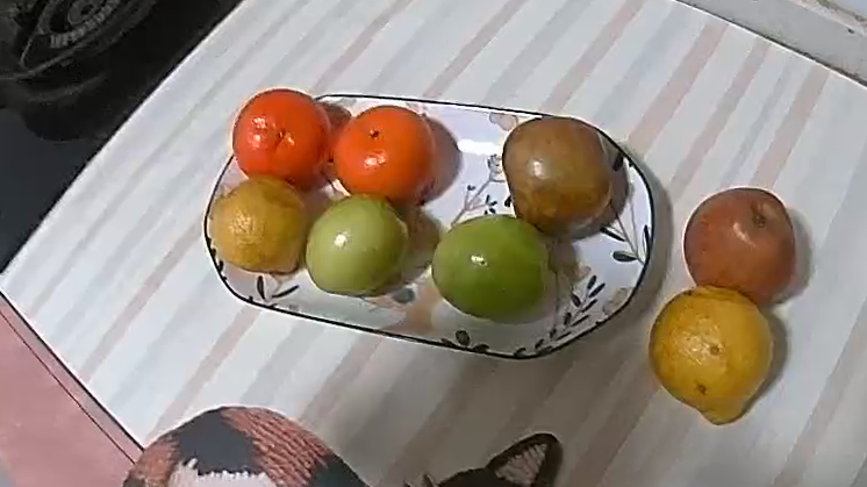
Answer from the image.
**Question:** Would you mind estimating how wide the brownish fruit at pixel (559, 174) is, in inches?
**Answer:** 2.5 inches.

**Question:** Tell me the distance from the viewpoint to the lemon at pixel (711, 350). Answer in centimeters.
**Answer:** 32.0 centimeters.

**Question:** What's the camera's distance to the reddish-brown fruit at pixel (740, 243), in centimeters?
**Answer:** 33.8 centimeters.

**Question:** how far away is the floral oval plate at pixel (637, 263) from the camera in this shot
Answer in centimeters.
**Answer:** 37.5 centimeters.

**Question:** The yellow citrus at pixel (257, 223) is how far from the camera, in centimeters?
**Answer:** 39.4 centimeters.

